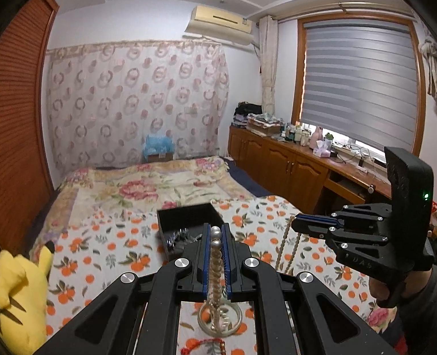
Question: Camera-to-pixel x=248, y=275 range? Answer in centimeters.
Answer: 7.2 centimetres

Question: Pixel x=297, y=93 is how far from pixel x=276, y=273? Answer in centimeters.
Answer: 221.6 centimetres

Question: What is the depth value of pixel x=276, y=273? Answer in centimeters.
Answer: 6.8 centimetres

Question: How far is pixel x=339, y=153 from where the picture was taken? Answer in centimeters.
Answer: 141.7 centimetres

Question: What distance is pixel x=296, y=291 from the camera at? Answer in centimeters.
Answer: 6.1 centimetres

